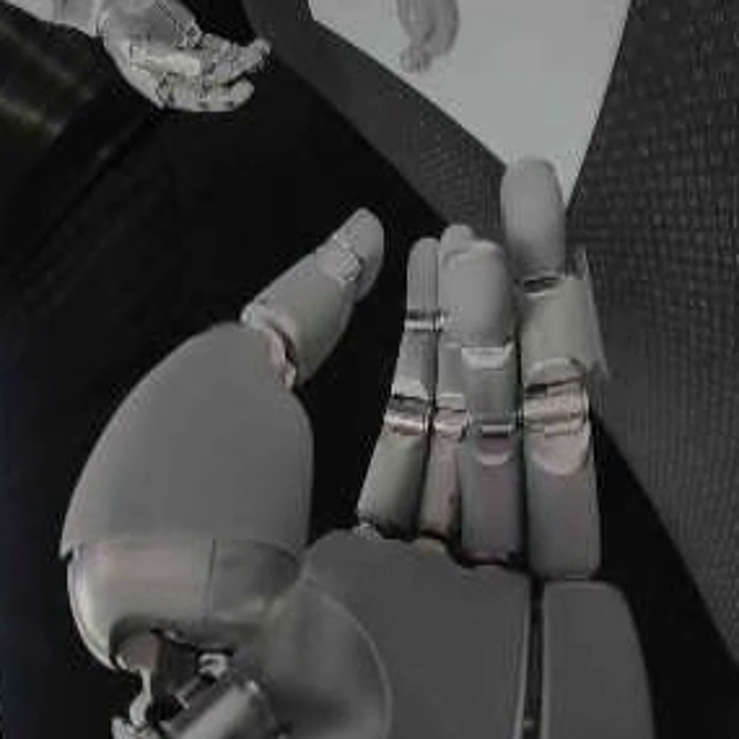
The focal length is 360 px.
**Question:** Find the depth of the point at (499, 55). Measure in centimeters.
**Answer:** 18.7 centimeters

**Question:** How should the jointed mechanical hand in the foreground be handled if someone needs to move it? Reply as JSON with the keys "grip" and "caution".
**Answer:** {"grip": "support it by the solid palm or wrist", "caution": "do not pull or twist the fingers, and keep clear of the joints"}

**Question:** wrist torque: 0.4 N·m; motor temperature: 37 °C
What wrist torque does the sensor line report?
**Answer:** 0.4 N·m

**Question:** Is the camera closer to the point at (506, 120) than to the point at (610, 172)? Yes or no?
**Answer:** No

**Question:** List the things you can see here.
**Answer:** two robotic hands, dark surface, textured grey material, pale panel

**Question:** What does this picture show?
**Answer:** A grey robotic hand with jointed fingers is in the foreground, with another mechanical hand at the top left against a dark background.

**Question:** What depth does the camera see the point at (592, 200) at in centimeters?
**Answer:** 19.8 centimeters

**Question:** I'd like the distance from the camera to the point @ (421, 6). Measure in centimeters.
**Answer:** 19.2 centimeters

